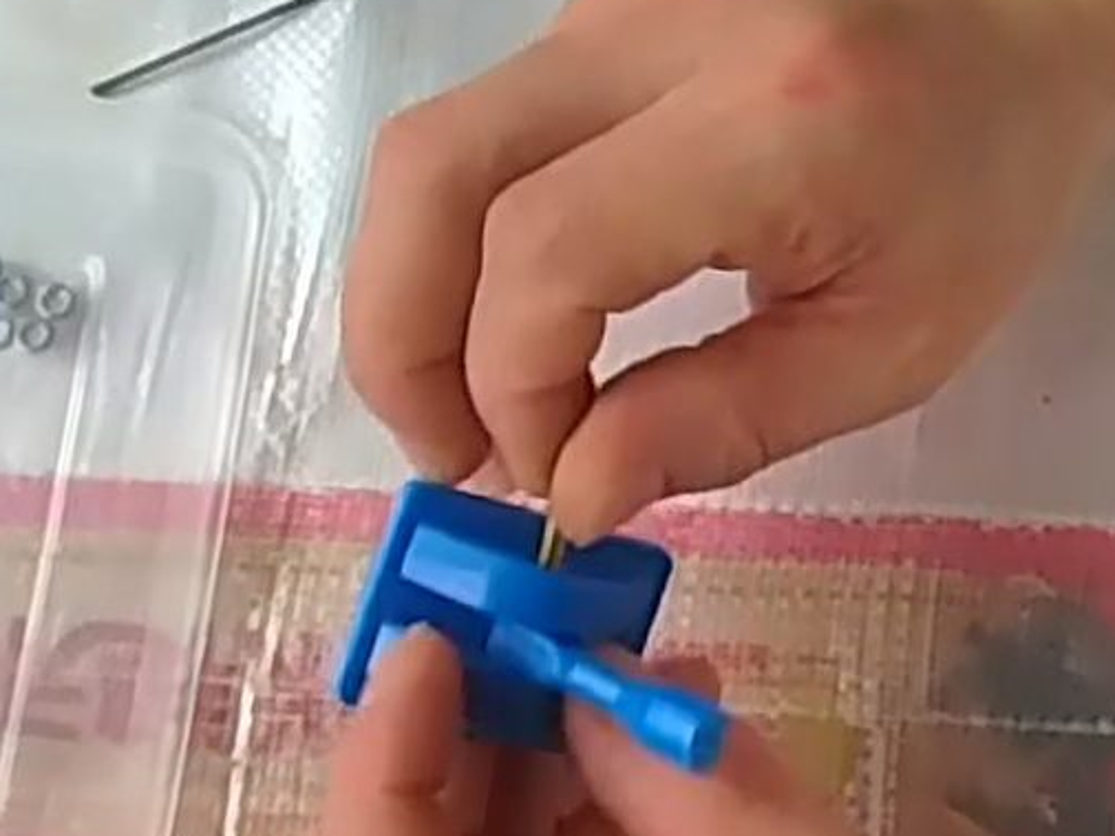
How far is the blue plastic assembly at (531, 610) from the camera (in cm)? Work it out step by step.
Endpoints: (349, 624), (728, 718)
True span ≈ 5.6 cm
Apparent span = √((728 - 349)² + (718 - 624)²) = 390 px
Focal length ≈ 1640 px
Distance = focal length · true span / apparent span = 1640 · 5.6 / 390 = 23.5 cm
